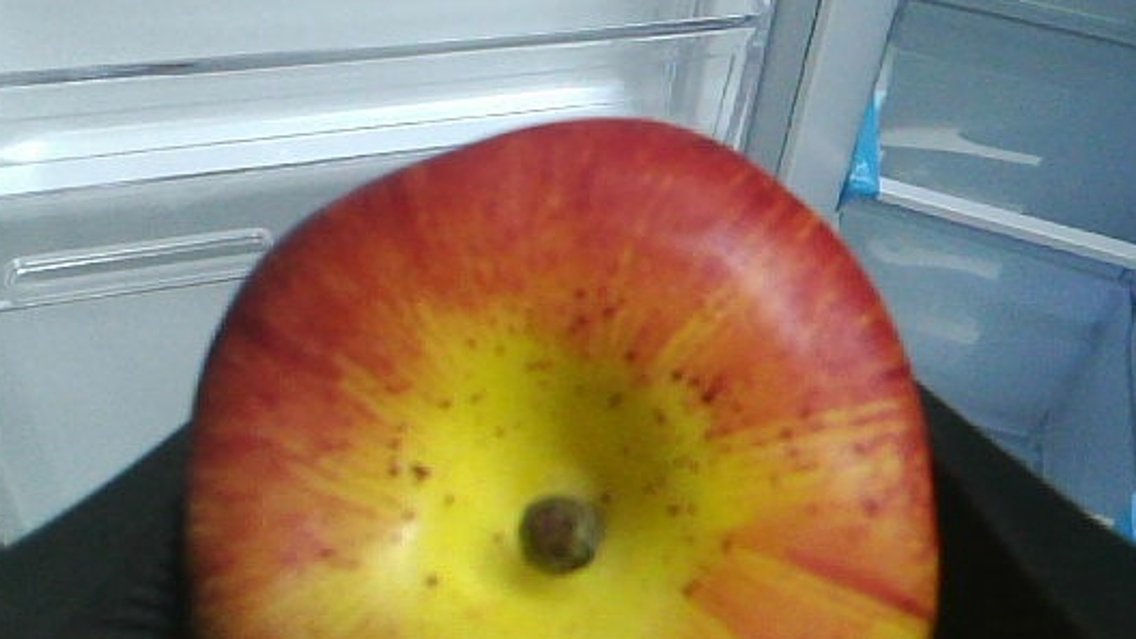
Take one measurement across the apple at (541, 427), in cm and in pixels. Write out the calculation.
Actual span ≈ 6.0 cm
Opposite edges: (192, 427), (921, 427)
Apparent span = 921 - 192 = 729 px
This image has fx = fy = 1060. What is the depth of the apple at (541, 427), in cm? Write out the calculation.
Depth = focal length × actual span / apparent span = 1060 × 6.0 / 729 = 8.7 cm
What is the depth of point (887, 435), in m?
0.088
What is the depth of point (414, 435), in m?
0.087
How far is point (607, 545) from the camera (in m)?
0.088
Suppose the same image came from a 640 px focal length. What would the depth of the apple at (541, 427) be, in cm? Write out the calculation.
Depth = focal length × actual span / apparent span = 640 × 6.0 / 729 = 5.3 cm
